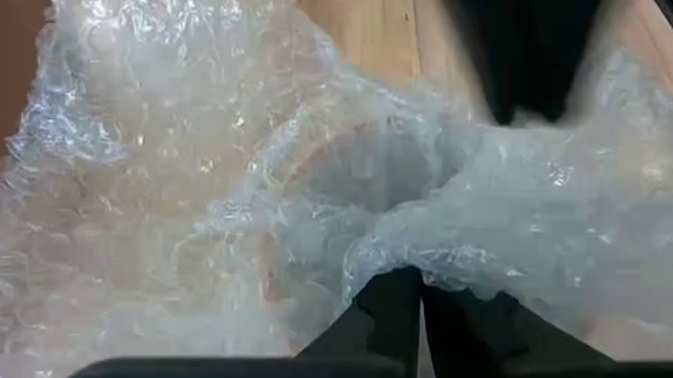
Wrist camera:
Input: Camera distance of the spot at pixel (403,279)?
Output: approx. 8.3 cm
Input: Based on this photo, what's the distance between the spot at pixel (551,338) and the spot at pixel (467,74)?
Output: approx. 26.0 cm
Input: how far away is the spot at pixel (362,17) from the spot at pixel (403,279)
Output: approx. 30.1 cm
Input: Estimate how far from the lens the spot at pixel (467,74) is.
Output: approx. 29.4 cm
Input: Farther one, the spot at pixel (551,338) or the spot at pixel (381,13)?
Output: the spot at pixel (381,13)
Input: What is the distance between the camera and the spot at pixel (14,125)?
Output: approx. 27.4 cm
